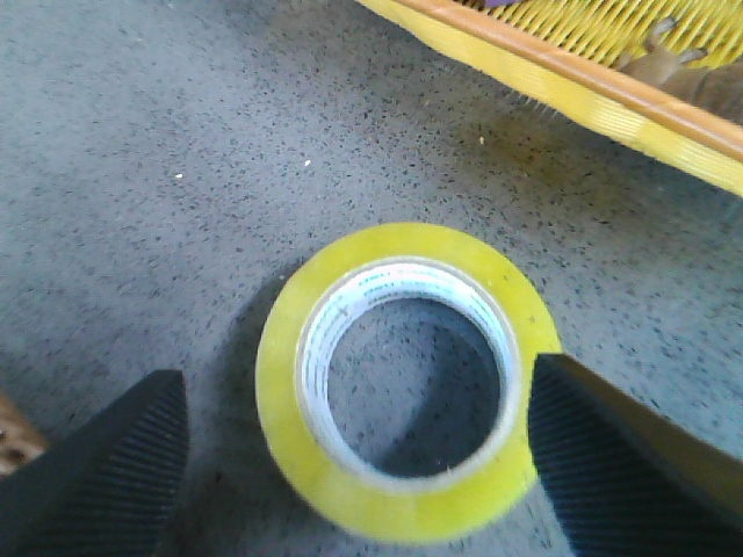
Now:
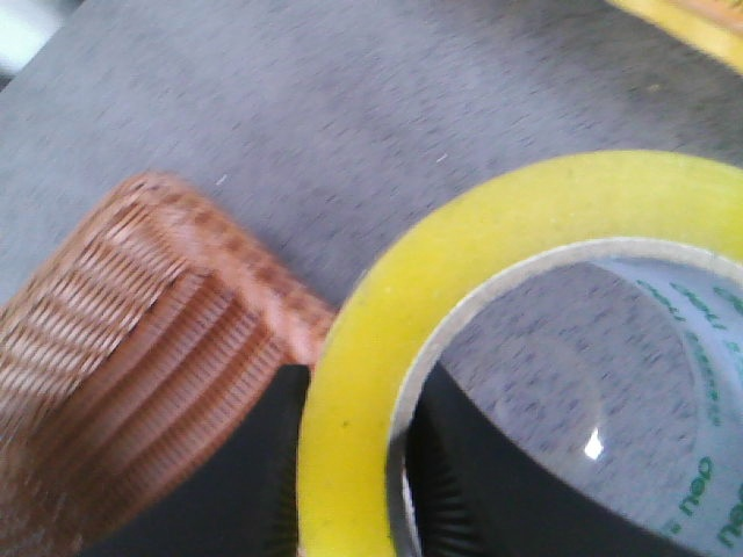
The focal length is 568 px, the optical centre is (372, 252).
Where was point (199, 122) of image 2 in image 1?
out of view
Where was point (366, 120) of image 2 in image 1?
[149, 198]
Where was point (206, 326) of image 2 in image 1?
out of view
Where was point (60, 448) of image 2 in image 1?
out of view
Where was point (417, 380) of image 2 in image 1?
moved
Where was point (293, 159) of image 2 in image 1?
[58, 252]
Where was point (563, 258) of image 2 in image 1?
moved
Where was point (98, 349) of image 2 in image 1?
out of view
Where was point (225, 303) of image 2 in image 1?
out of view
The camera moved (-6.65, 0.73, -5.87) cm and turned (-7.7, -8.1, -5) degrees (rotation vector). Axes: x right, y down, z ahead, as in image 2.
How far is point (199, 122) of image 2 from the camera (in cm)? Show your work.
Same point in image 1: out of view, so can't triangulate
Depth ≈ 40.5 cm
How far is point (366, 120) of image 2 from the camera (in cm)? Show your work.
Same point in image 1: (149, 198)
Lens distortion: small
With the camera's turn undone = (149, 198) rotated by (7.7, 8.1, 5) degrees = (242, 108)
Disparity in x = 242 - 366 = -124 px
Pixels from centre = 242 - 372 = -130 px
Depth = (focal length · move right - pixels from centre · move ahead) / disparity = (568 · (-6.65) - (-130) · (-5.87)) / (-124) = (-3777.2 - 763.1) / (-124) = -4540.3 / (-124) = 36.6 cm
